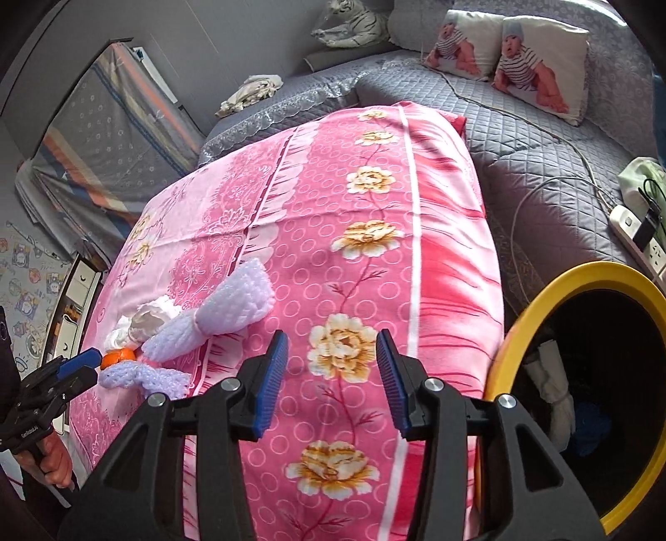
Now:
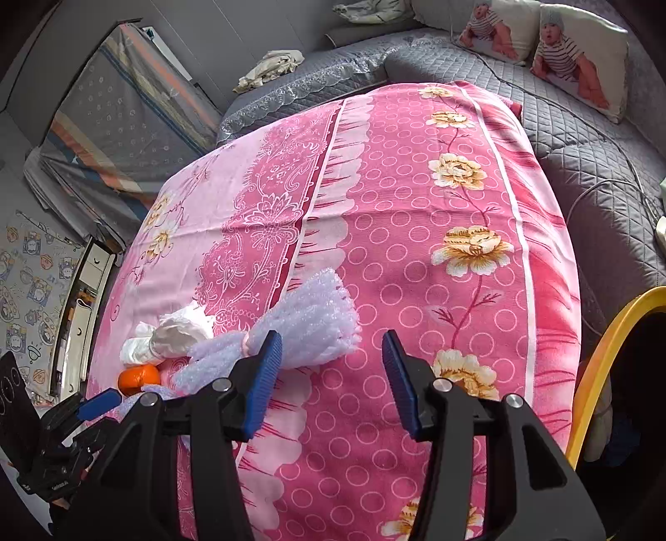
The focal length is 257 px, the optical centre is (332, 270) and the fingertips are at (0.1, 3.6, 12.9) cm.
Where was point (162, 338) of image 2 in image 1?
[138, 323]
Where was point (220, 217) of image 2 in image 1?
[191, 230]
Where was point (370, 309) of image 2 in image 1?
[285, 288]
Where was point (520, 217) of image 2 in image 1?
[419, 210]
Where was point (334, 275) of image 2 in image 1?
[258, 263]
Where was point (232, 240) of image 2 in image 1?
[197, 247]
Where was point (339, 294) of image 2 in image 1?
[259, 277]
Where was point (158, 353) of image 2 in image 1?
[135, 337]
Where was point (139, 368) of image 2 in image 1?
[119, 352]
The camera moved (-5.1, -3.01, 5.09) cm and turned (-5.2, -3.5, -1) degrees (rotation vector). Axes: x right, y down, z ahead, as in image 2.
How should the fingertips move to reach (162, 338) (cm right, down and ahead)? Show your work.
Same point in image 1: (138, 323)
Lens distortion: large, but it mostly cancels out here
Corrected for the turn = (138, 323) rotated by (5.2, 3.5, 1) degrees = (163, 294)
Parallax in y = 294 - 338 = -44 px
Pixels from centre = 294 - 270 = 24 px
Depth = (focal length * move down - pixels from centre * move ahead) / parallax = (257 * (-3.01) - 24 * 5.09) / (-44) = (-773.57 - 122.16) / (-44) = -895.73 / (-44) = 20.4 cm
Right of the camera ~ -16.6 cm
Down from the camera ~ 6.6 cm
Offset = (right, down, depth) - fingertips = (-16.6, 6.6, 20.4) - (0.1, 3.6, 12.9) = (-16.7, 3.0, 7.5) cm
Is that point where the fingertips would close? no
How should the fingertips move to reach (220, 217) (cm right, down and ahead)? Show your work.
Same point in image 1: (191, 230)
Lens distortion: too large to triangulate
Depth by eye ~ 31.2 cm
Right of the camera ~ -14.9 cm
Down from the camera ~ -7.0 cm
Offset = (right, down, depth) - fingertips = (-14.9, -7.0, 31.2) - (0.1, 3.6, 12.9) = (-15.0, -10.6, 18.3) cm
Is that point where the fingertips would close? no
